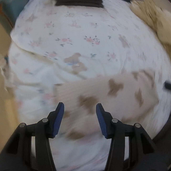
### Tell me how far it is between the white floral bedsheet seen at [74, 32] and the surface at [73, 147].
About 353mm apart.

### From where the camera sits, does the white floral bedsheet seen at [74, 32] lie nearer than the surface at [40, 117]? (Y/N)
N

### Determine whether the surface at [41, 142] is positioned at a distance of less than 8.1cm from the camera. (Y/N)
Y

